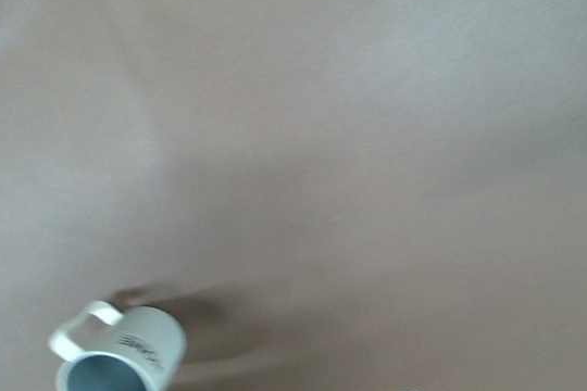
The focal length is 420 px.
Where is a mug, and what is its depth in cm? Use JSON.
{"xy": [120, 356], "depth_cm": 34.7}
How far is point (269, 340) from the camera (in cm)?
45.5
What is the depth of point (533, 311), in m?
0.43
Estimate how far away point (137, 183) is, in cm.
40.6
